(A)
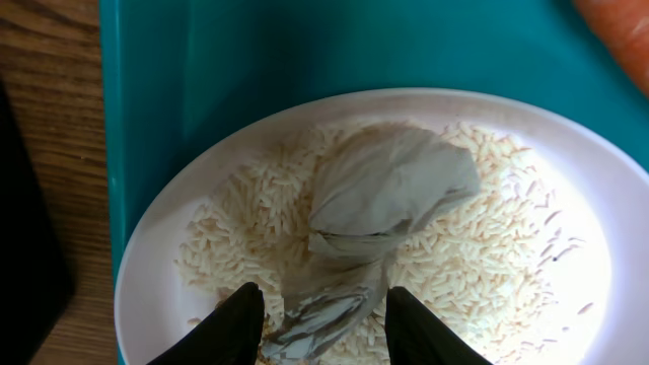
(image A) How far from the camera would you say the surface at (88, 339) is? 14.8 cm.
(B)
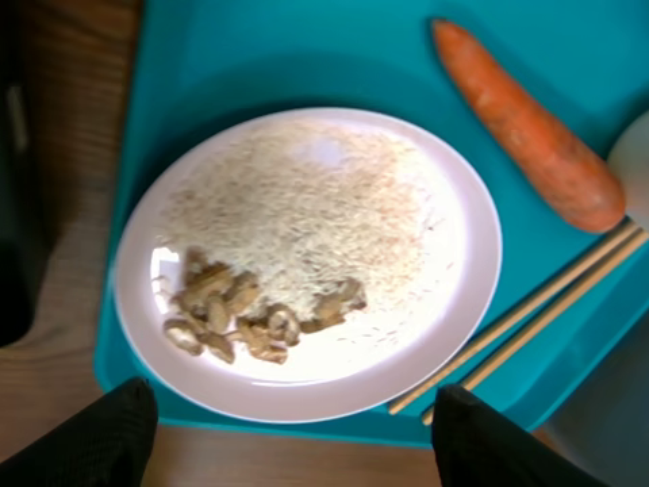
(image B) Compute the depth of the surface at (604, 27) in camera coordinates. 19.2 cm.
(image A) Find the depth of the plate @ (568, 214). 10.5 cm.
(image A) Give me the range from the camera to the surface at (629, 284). 10.9 cm.
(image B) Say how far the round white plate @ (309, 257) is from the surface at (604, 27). 15.9 cm.
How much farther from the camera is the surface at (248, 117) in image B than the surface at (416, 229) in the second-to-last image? 9.0 cm.
